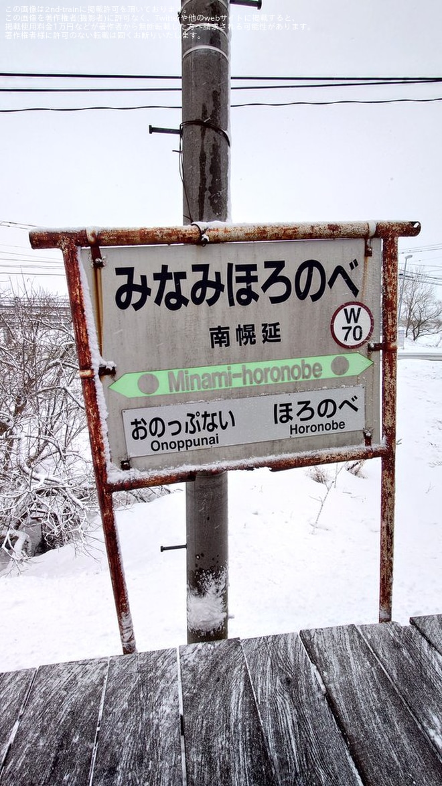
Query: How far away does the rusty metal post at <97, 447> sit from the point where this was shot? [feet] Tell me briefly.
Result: About 6.0 ft from the camera.
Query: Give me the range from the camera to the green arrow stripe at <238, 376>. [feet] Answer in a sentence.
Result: I'd estimate 6.3 ft.
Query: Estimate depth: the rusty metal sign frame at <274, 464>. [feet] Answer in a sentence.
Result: The rusty metal sign frame at <274, 464> sits about 6.5 ft away.
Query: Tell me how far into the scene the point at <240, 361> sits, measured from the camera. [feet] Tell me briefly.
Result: Close to 6.3 ft.
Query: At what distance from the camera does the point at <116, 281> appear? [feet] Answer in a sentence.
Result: Its depth is about 5.9 ft.
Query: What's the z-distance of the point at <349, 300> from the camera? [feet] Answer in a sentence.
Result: It's 6.5 ft away.
